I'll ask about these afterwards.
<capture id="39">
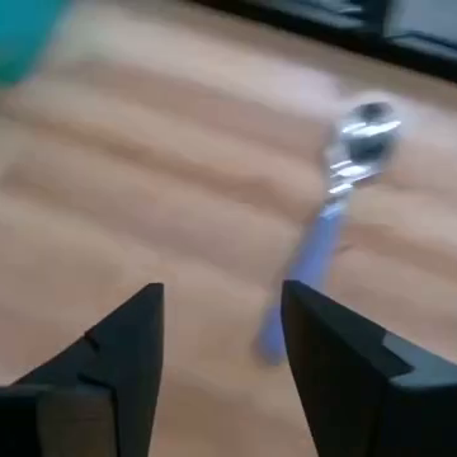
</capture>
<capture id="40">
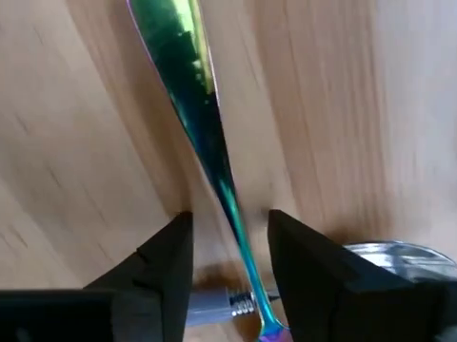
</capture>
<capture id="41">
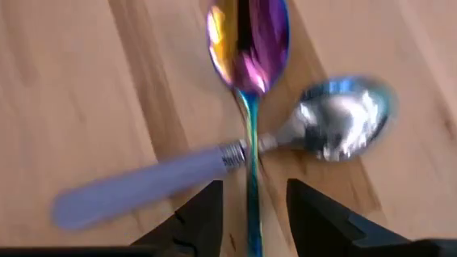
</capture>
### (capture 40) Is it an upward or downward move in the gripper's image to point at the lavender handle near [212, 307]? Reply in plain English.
Down, as the camera sees it.

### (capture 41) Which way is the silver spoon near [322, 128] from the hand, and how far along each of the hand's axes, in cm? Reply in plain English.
2.8 centimeters to the right, 2.4 centimeters up and 0.9 centimeters forward in the gripper frame.

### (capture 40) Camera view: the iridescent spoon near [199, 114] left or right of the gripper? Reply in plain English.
Left.

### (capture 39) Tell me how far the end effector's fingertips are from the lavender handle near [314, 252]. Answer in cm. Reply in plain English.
14.4 centimeters away.

